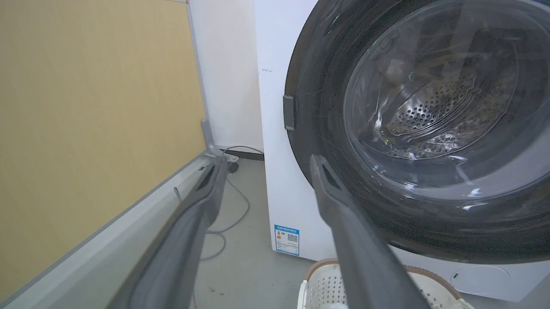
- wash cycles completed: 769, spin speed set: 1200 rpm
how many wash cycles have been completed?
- 769 wash cycles have been completed.
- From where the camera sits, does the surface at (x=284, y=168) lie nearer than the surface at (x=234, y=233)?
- yes
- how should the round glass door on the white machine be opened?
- grip it at the left edge and swing it open gently without pushing on the glass.
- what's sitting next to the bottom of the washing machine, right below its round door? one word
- basket
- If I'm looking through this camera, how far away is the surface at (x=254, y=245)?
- 69.5 centimetres
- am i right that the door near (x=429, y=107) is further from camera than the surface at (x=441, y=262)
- no
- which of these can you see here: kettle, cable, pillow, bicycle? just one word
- cable
